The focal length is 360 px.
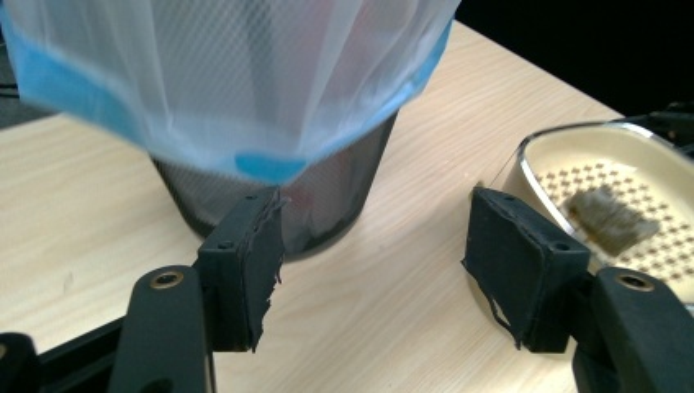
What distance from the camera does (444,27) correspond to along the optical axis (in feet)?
0.621

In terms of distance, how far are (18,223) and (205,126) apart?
0.282m

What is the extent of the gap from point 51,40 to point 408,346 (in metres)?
0.287

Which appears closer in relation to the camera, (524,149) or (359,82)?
(359,82)

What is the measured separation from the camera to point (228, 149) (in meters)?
0.164

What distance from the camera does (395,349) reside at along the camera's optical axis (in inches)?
11.13

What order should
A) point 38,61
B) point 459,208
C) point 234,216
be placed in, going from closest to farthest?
point 234,216
point 38,61
point 459,208

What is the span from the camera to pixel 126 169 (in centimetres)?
36.6

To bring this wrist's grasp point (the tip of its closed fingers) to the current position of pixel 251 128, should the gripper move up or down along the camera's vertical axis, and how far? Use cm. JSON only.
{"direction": "up", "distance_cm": 3.8}

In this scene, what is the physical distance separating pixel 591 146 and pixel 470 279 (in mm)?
151

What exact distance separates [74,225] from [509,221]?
0.371 metres

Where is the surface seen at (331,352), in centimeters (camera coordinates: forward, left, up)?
(27.7, 1.2, -12.2)

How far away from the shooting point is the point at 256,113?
157 mm

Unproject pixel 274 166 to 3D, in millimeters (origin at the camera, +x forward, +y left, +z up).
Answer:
(168, 35, 14)

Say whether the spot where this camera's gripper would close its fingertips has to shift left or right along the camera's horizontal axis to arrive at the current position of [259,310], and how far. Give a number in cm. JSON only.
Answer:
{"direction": "left", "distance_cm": 3.0}

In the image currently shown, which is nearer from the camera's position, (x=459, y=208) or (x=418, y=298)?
(x=418, y=298)

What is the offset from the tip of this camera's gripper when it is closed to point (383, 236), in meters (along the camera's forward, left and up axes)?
(0.237, -0.026, -0.032)

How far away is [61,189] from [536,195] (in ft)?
1.361

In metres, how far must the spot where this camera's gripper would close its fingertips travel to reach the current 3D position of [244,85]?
0.083

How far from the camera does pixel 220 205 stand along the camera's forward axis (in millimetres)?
259

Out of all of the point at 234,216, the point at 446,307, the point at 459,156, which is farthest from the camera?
the point at 459,156

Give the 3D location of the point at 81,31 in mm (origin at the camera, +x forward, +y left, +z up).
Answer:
(137, 103, 64)

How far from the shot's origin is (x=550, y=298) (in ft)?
0.246

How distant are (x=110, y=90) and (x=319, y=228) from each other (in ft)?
0.618

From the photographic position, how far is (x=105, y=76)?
147 millimetres

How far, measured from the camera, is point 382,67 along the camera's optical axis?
17.2cm
